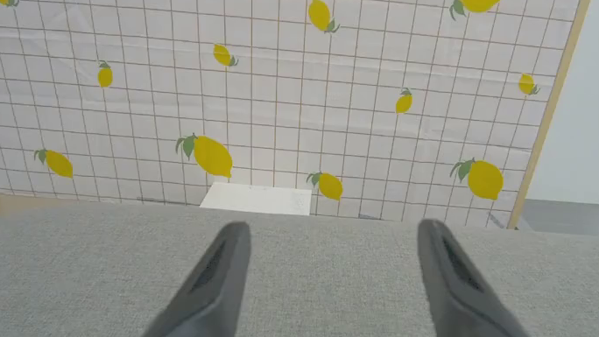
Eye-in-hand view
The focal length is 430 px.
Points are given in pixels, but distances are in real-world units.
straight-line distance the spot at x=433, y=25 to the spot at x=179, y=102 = 20.3in.
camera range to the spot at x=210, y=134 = 36.4in.
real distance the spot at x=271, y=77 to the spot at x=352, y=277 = 23.8in.
